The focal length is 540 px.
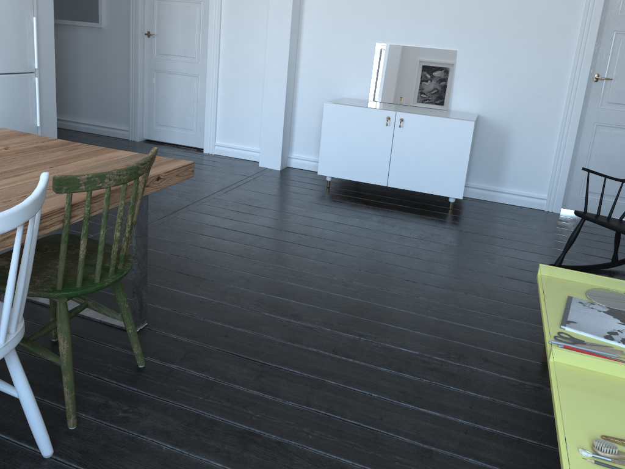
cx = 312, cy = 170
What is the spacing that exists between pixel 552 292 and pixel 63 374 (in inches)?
340

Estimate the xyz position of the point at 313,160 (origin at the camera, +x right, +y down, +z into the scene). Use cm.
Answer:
(1, -9, 513)

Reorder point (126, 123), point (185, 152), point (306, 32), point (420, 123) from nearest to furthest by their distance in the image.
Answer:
point (420, 123), point (306, 32), point (185, 152), point (126, 123)

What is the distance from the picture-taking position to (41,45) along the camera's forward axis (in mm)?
4060

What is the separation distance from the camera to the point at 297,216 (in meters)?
3.82

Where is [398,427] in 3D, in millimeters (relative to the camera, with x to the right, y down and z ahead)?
(287, 862, 1802)

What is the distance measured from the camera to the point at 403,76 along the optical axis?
4679 millimetres

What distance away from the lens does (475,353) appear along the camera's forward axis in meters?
2.28

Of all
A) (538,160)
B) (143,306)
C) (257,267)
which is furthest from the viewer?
(538,160)

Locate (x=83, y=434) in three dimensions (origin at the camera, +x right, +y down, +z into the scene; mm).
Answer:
(-704, 811, 1651)

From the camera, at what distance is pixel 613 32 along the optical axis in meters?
4.16

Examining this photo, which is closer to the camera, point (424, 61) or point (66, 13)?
point (424, 61)

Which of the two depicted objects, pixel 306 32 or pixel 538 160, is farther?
pixel 306 32

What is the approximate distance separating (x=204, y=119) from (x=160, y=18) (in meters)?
1.11

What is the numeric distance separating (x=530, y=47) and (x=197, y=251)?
10.1 feet

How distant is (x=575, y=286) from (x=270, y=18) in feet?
22.9

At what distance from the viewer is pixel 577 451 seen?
8585 millimetres

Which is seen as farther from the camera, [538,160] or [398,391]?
[538,160]

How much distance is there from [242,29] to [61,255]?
3.91 m

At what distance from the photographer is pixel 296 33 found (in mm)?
4903

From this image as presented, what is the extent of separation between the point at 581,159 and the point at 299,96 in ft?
8.19

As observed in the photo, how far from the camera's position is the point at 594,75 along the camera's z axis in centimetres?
426

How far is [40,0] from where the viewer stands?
3.99 meters
